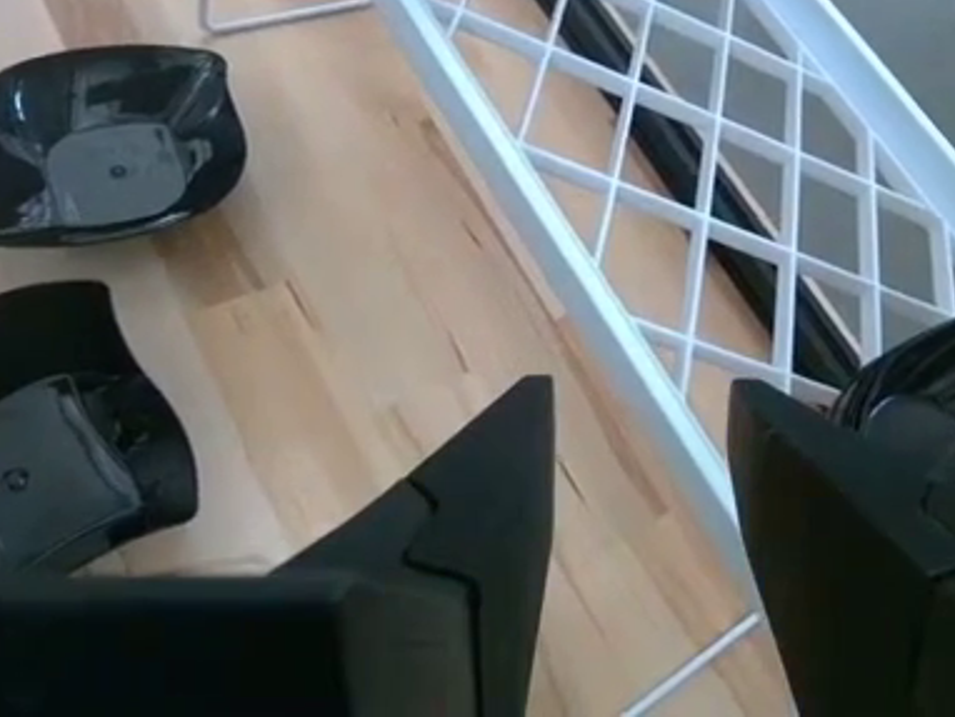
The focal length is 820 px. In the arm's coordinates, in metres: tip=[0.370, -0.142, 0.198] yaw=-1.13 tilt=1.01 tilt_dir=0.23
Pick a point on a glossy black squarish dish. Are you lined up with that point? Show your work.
Glossy black squarish dish: at (101, 128)
Spot straight below the gripper: (407, 664)
Error right in the image ≈ -0.136 m
Error up in the image ≈ 0.166 m
Image right, in the arm's axes = (cos(yaw), sin(yaw)) = (cos(-1.13), sin(-1.13)) = (0.427, -0.904)
Image up, in the arm's axes = (-sin(yaw), cos(yaw)) = (0.904, 0.427)
Move = error right × image right + error up × image up = -0.136 × (0.427, -0.904) + 0.166 × (0.904, 0.427) = (0.092, 0.194) m
New position = tip + move = (0.370, -0.142) + (0.092, 0.194) = (0.462, 0.052) m
Distance to move = √(0.092² + 0.194²) = 0.215 m
Lined up (within 0.02 m)? 0.215 ≥ 0.02, so no
